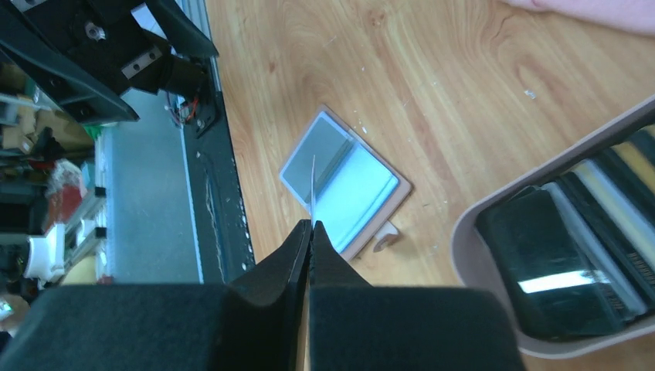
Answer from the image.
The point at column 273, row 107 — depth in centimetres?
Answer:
45.7
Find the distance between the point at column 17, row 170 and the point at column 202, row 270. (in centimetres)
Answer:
508.4
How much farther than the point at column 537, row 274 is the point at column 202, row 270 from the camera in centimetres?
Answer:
29.4
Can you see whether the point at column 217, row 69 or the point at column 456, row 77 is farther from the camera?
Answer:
point at column 217, row 69
